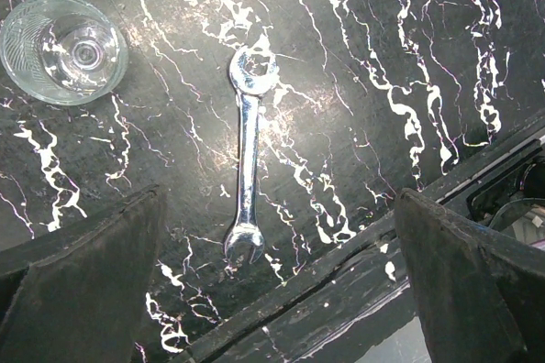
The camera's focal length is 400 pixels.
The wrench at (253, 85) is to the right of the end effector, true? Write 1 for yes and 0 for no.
0

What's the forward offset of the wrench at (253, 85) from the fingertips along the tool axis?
21.3 cm

